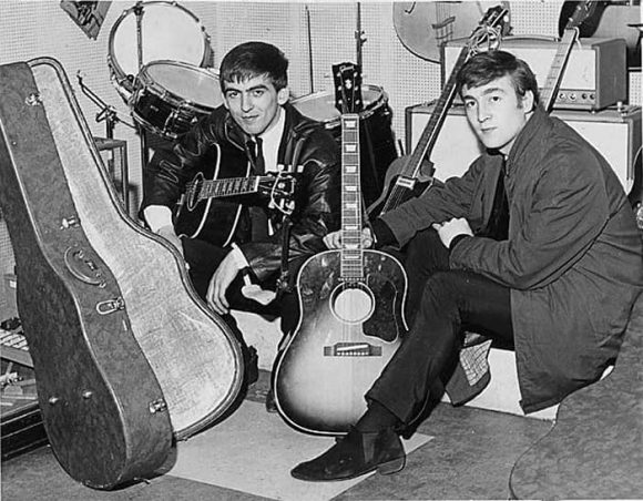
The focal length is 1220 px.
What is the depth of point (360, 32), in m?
4.652
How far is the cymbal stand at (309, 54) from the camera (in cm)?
485.2
